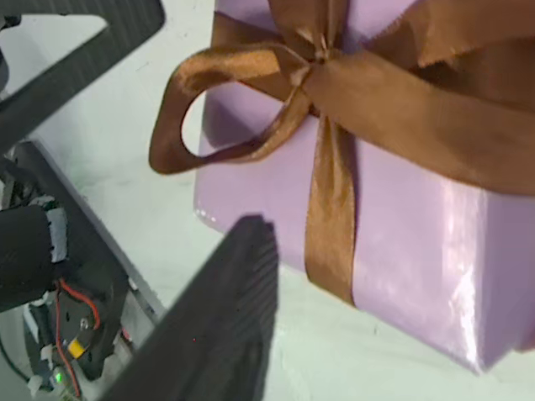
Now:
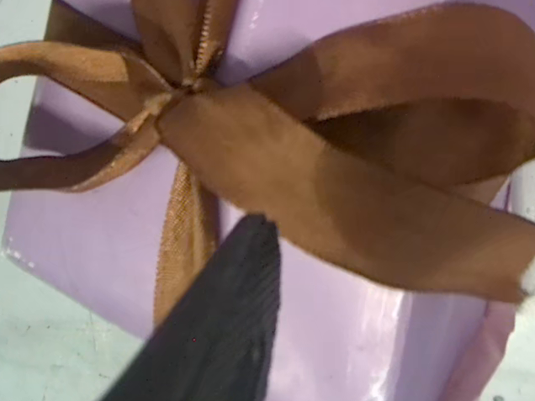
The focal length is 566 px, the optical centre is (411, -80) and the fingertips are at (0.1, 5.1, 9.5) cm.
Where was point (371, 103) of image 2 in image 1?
[460, 48]
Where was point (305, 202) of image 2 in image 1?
[423, 133]
